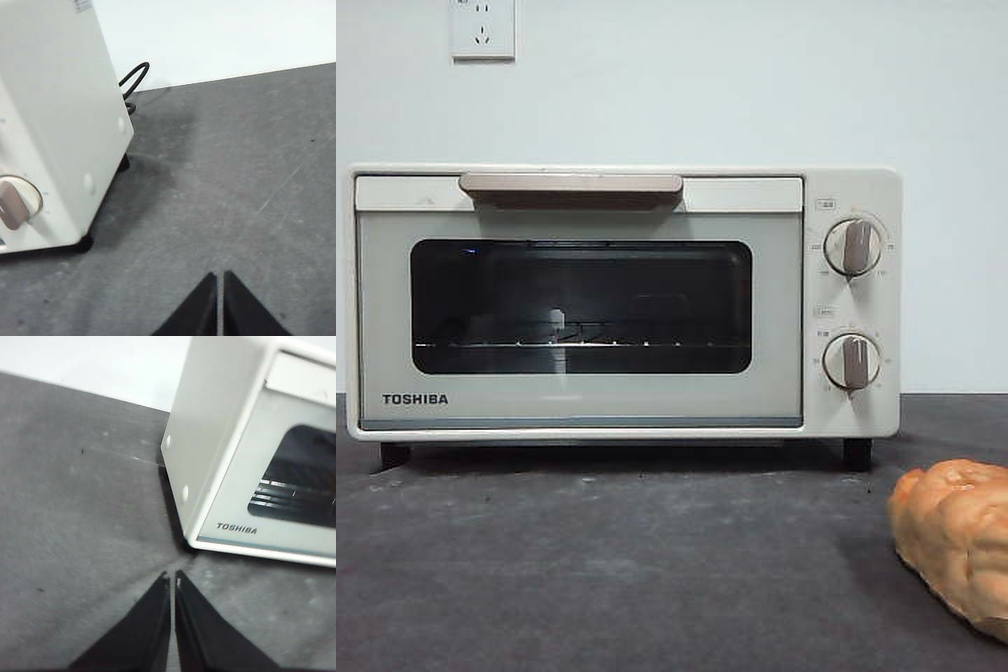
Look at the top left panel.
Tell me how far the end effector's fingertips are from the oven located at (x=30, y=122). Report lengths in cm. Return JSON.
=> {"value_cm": 19.2}
